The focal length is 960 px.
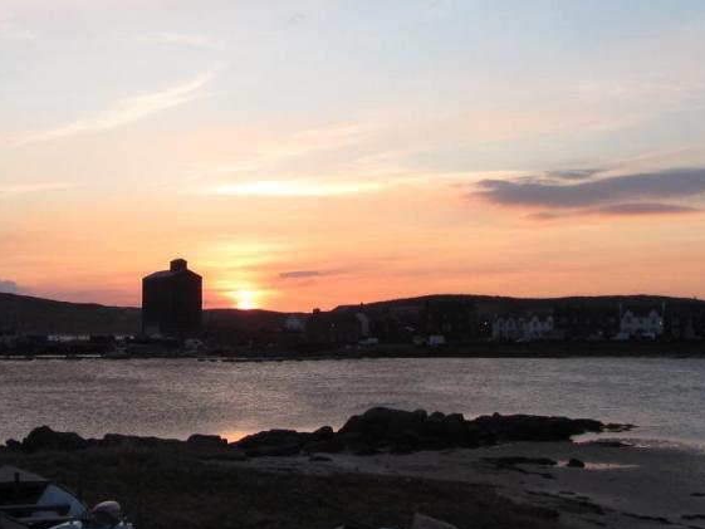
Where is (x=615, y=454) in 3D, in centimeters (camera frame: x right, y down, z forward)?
(1189, 873, 4593)

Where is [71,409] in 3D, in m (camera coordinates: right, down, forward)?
(-20.61, 10.64, 68.83)

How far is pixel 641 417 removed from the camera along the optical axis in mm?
65945

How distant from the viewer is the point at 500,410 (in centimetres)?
7389

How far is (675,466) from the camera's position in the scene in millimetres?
41830

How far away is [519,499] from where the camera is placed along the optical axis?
30328 millimetres

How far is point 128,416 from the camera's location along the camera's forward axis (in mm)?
63835

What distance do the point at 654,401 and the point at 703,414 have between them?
12.6 m

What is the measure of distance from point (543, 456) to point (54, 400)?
151ft

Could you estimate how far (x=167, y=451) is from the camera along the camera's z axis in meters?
32.1

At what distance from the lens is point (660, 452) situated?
152 ft

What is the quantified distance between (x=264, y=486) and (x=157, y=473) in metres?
3.01

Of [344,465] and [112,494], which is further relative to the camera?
[344,465]

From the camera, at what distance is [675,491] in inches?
1393

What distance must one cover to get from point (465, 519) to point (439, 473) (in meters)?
14.5

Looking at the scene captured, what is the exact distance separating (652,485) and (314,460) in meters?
12.4

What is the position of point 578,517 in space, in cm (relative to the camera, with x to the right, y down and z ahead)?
(633, 719, 2833)

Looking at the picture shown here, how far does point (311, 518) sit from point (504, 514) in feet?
18.6

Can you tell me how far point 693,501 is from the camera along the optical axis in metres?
33.3

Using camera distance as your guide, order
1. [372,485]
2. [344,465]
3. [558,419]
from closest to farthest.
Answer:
1. [372,485]
2. [344,465]
3. [558,419]

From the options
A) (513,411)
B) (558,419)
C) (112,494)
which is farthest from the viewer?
(513,411)

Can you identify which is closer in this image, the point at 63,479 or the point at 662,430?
the point at 63,479

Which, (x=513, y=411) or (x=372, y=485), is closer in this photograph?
(x=372, y=485)
